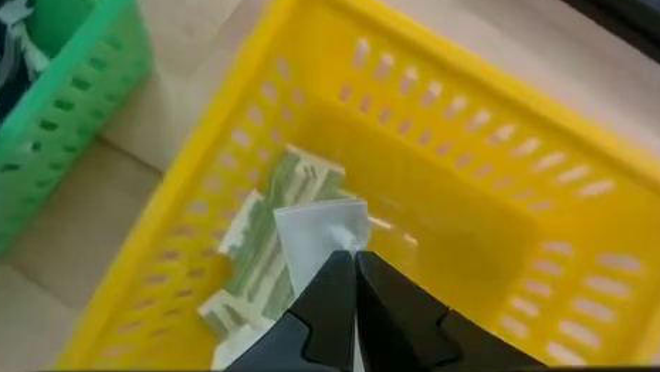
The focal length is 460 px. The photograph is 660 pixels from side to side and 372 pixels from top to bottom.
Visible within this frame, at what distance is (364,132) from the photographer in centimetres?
15.6

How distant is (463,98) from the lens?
0.115 m

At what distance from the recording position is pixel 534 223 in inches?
6.03

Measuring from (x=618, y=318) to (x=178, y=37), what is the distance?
0.156m

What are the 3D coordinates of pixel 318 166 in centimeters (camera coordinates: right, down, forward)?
(-0.4, -0.6, 15.3)

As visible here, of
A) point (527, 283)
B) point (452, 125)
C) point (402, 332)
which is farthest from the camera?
point (527, 283)

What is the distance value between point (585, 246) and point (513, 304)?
0.104ft

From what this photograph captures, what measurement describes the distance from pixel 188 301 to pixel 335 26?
9.6 cm

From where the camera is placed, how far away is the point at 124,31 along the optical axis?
0.120 meters

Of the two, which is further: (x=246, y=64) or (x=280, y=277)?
(x=280, y=277)

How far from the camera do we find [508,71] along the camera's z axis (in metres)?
0.164

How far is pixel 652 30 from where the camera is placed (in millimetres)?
153

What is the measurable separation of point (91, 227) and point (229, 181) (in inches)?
2.54

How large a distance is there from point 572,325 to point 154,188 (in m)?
0.135

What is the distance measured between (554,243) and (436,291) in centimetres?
4.0

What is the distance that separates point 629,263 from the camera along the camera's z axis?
0.376 ft

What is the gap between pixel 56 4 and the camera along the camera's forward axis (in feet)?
0.504

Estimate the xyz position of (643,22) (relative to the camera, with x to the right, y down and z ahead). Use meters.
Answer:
(0.101, -0.053, 0.152)

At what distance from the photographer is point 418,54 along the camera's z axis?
108 millimetres

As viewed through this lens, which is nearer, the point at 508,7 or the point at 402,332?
the point at 402,332

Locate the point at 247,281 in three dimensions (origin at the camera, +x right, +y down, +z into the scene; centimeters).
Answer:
(-2.6, 3.1, 14.7)

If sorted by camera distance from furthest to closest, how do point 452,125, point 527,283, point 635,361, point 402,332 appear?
point 527,283 > point 452,125 > point 635,361 > point 402,332
